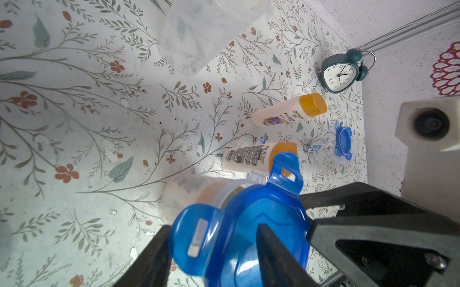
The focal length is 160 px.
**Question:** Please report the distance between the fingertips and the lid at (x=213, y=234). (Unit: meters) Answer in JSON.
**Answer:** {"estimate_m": 0.012}

